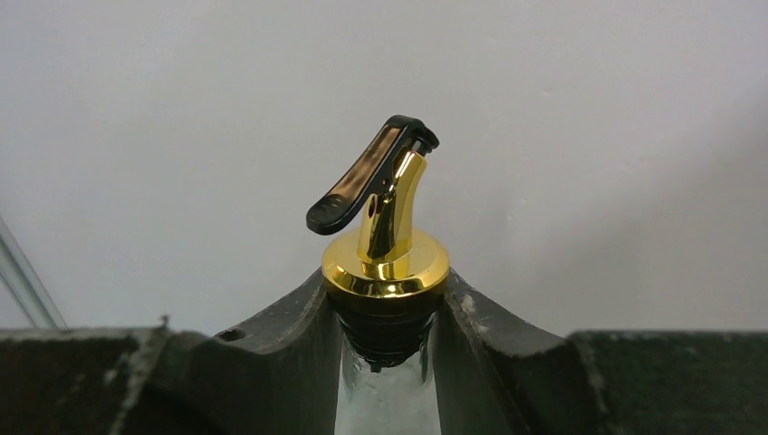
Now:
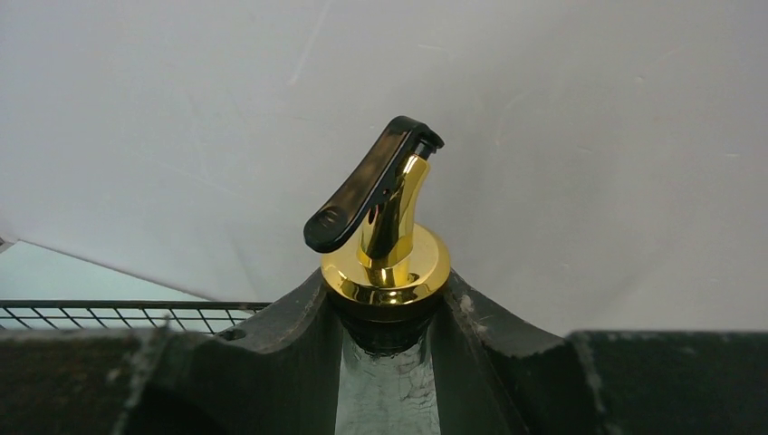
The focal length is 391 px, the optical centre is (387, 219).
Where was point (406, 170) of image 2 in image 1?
moved
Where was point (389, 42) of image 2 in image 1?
hidden
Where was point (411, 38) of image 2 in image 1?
hidden
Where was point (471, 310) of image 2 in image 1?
on the gripper
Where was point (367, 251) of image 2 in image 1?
moved
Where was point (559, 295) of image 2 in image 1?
out of view
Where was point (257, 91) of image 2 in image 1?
hidden
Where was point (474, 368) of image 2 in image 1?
on the gripper
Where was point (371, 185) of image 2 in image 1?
moved
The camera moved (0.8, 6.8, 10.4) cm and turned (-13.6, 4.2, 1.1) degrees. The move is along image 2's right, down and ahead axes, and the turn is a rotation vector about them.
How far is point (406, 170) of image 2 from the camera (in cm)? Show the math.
Match in image 1: it moved, so can't triangulate
Estimated depth ≈ 8.8 cm
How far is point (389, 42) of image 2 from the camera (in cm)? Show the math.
Match in image 1: hidden, so can't triangulate
Estimated depth ≈ 20.0 cm
